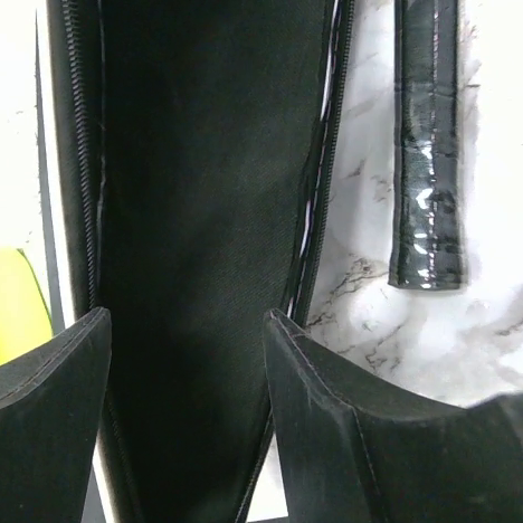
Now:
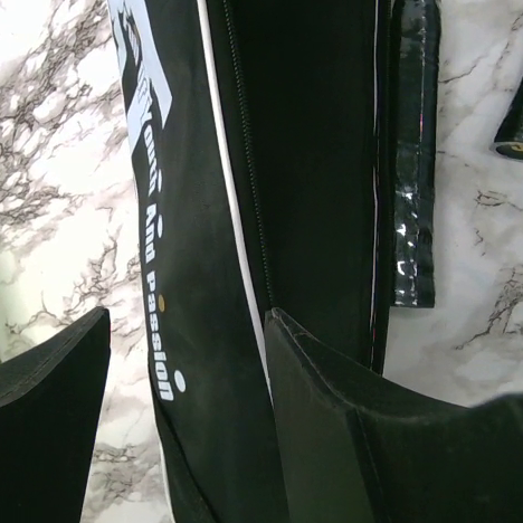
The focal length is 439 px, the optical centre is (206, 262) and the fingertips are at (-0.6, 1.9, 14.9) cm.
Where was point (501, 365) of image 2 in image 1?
out of view
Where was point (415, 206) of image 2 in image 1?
[431, 164]
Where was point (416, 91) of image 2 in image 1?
[429, 14]
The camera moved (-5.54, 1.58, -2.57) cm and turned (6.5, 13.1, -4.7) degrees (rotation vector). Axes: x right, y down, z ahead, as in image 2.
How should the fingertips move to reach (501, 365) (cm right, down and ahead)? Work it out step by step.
Match in image 1: out of view, so can't triangulate
Estimated depth ≈ 22.2 cm
Right of the camera ≈ 15.1 cm
Down from the camera ≈ 5.3 cm
Offset = (right, down, depth) - fingertips = (15.1, 5.3, 22.2) - (-0.6, 1.9, 14.9) = (15.7, 3.4, 7.3) cm
Is that point where the fingertips would close? no
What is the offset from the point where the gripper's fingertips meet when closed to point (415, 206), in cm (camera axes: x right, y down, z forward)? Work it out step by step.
Match in image 1: (431, 164)
Lens distortion: small
Corrected for the turn = (431, 164) rotated by (-6.5, -13.1, 4.7) degrees = (318, 234)
Parallax in x = 318 - 415 = -97 px
Pixels from centre = 318 - 206 = 112 px
Depth = (focal length · move right - pixels from centre · move ahead) / parallax = (439 · (-5.54) - 112 · (-2.57)) / (-97) = (-2432.06 - (-287.84)) / (-97) = -2144.22 / (-97) = 22.1 cm
Right of the camera = (x - centre x) · depth / focal length = (415 - 206) · 22.1 / 439 = 10.5 cm
Down from the camera = (y - centre y) · depth / focal length = (206 - 262) · 22.1 / 439 = -2.8 cm
Offset = (right, down, depth) - fingertips = (10.5, -2.8, 22.1) - (-0.6, 1.9, 14.9) = (11.1, -4.7, 7.2) cm
Is that point where the fingertips would close? no
